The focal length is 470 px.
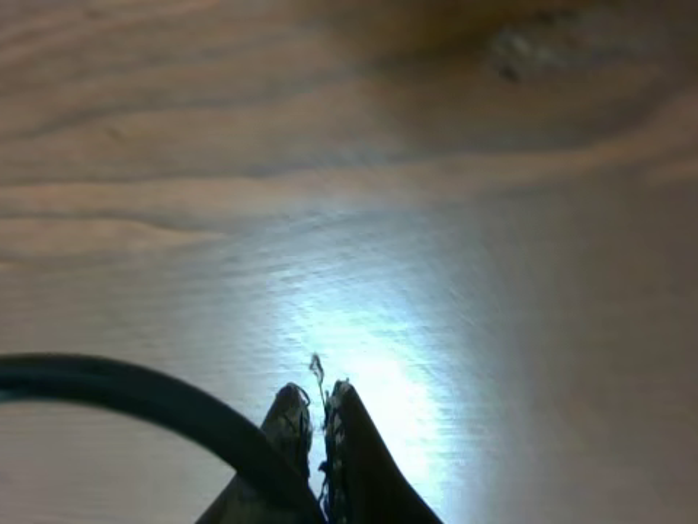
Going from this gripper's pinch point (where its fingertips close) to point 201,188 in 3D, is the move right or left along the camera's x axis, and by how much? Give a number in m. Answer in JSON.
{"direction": "left", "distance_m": 0.047}

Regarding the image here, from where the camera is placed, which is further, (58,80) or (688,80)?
(58,80)

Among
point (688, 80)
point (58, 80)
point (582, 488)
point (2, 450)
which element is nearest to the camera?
point (688, 80)

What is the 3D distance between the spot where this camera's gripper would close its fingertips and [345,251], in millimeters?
88

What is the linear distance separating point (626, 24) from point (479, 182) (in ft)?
0.190

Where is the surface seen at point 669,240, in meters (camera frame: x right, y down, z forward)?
(0.101, -0.007, 0.158)

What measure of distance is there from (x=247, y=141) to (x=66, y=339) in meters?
0.129

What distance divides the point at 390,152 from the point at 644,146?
7.6cm

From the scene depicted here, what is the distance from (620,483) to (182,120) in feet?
0.706

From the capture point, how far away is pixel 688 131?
147 mm

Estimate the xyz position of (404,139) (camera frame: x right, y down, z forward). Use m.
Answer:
(0.018, -0.040, 0.157)

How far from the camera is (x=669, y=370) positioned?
0.173 m

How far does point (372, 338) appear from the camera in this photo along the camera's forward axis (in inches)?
7.23

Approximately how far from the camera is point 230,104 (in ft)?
0.526

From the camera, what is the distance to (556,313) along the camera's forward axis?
0.171 metres

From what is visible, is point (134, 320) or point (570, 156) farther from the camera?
point (134, 320)

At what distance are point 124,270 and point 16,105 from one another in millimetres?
75

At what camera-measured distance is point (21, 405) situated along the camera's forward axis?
223 mm

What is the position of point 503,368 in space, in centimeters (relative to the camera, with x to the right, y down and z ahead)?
(5.7, 4.0, 18.1)

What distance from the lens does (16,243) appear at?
0.191 metres

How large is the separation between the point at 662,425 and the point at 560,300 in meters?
0.062

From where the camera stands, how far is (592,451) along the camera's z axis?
18.8 centimetres

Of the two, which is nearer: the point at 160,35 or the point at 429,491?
the point at 160,35

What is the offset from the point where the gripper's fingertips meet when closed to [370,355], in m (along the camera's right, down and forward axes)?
(0.016, 0.002, 0.092)

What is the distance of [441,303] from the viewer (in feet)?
0.575

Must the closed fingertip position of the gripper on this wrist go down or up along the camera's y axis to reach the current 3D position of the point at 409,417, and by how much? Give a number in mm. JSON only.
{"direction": "down", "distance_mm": 28}

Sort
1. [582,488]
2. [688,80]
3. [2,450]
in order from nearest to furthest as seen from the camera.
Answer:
[688,80] → [582,488] → [2,450]
